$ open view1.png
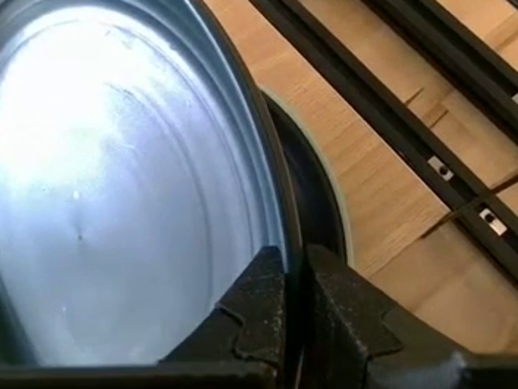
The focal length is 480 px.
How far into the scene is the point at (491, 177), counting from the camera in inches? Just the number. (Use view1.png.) 10.3
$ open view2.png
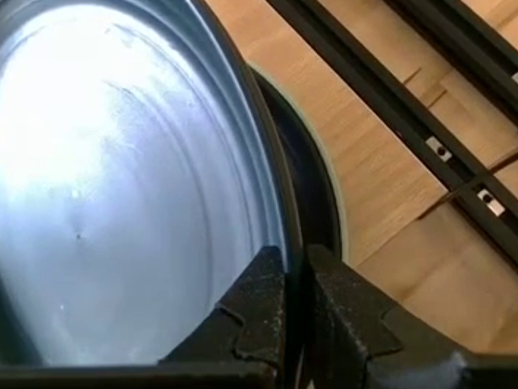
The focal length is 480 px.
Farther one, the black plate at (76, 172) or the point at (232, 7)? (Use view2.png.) point at (232, 7)
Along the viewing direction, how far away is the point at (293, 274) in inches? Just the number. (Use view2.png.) 3.6
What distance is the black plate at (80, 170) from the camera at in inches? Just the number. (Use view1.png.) 6.1
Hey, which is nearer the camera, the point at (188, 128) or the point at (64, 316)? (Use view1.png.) point at (188, 128)
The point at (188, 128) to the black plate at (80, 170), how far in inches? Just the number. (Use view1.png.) 1.9
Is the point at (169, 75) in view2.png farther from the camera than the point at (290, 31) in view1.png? No.
